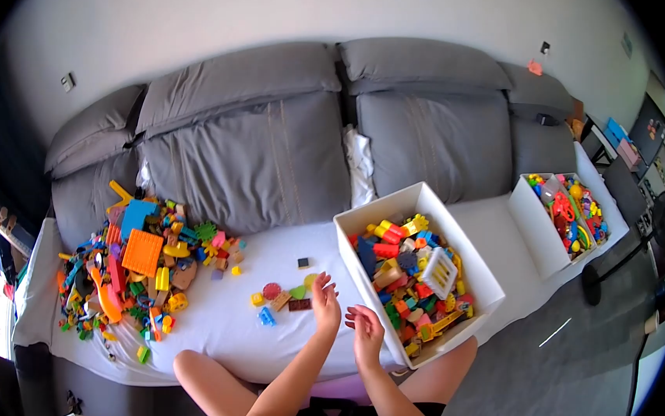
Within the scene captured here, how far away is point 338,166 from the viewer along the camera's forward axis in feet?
2.436

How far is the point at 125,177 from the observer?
663mm

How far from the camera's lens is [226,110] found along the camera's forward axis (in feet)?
2.290

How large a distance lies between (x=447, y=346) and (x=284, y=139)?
0.678 metres

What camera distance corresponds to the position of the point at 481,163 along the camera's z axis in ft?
2.613

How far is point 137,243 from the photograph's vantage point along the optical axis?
0.571 metres

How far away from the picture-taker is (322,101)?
0.702m

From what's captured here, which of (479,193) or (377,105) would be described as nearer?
(377,105)

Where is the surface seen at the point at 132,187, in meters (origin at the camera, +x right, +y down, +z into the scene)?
(-0.758, -0.088, 0.677)

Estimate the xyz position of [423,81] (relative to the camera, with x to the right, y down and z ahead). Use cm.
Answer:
(32.3, -44.4, 71.7)

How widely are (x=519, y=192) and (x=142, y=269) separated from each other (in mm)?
1394

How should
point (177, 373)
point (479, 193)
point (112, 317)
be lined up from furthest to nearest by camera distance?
1. point (479, 193)
2. point (112, 317)
3. point (177, 373)

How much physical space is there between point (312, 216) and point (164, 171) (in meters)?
0.537

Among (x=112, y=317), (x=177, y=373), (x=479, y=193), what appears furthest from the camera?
(x=479, y=193)

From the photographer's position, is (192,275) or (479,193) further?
(479,193)

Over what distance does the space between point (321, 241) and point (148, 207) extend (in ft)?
1.988

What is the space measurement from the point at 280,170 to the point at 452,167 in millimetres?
576

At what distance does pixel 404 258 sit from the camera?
0.575m

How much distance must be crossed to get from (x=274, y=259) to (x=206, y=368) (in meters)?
0.392

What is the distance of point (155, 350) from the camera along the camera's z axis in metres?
0.500

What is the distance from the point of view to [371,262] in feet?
1.946

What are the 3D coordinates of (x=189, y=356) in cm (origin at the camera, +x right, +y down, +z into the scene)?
(-34.5, 35.8, 42.1)
